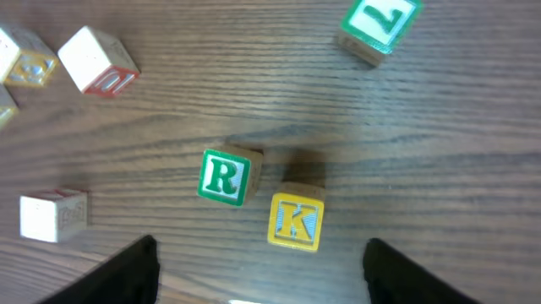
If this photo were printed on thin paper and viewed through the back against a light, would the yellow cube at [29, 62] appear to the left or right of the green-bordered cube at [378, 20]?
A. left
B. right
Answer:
B. right
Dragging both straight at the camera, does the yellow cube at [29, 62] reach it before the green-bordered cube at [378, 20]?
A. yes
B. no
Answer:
B. no
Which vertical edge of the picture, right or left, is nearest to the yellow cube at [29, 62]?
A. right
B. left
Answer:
B. left
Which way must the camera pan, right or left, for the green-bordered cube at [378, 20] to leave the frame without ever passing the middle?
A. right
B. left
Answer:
B. left
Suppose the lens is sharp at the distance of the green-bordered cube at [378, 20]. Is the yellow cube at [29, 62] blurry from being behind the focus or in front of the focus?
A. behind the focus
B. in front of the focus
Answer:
A. behind the focus
